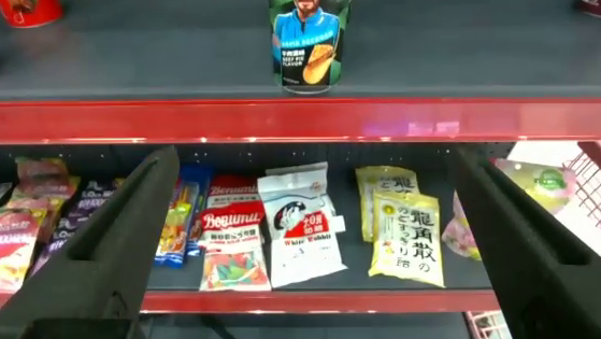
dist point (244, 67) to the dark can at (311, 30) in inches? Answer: ~4.0 inches
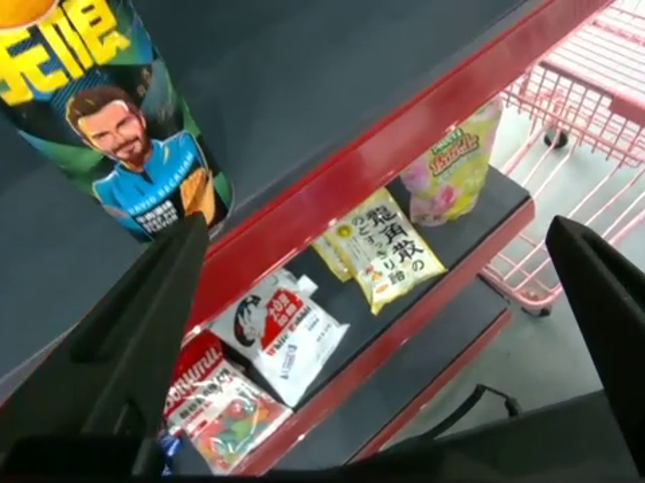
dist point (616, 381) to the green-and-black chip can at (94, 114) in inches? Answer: ~7.6 inches
